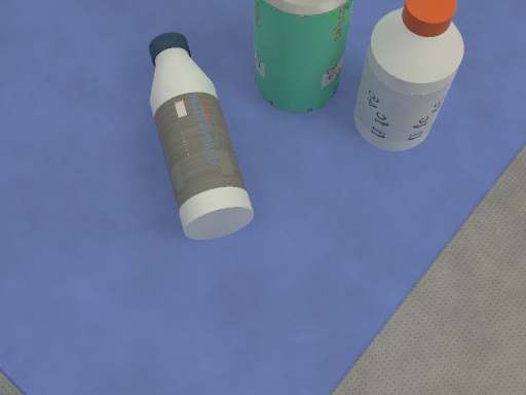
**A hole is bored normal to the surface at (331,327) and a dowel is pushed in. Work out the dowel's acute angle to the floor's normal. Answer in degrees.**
0 deg

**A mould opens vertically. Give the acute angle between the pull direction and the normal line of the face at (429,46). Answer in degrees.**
56 deg

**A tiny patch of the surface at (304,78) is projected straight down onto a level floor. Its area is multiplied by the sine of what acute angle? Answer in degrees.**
0 deg

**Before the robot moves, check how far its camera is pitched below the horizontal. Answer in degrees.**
66 deg

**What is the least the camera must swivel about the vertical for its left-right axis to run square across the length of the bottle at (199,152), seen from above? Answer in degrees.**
16 deg

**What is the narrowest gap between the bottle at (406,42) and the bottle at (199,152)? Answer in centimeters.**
9.8cm

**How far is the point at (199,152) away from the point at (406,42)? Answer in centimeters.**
15.0cm

